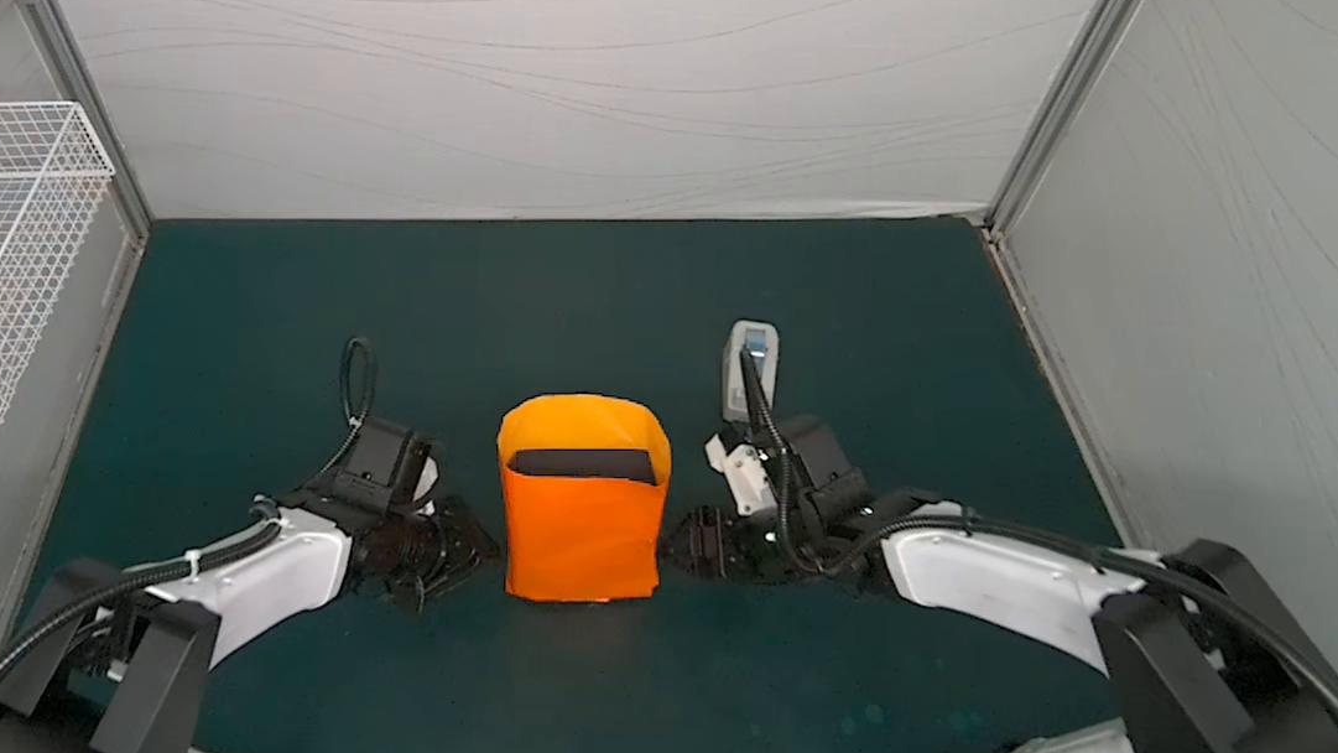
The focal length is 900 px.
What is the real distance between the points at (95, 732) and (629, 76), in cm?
88.2
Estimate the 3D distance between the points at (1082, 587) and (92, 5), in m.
1.082
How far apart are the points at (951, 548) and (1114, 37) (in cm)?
74.5
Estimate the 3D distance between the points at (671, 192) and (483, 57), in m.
0.325
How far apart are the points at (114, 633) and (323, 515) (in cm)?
19.0
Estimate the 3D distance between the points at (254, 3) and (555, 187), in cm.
44.0
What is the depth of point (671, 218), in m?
1.281
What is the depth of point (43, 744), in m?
0.444
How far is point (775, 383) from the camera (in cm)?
104.4
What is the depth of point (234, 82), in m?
1.105
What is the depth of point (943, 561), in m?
0.603
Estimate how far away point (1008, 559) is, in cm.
56.5
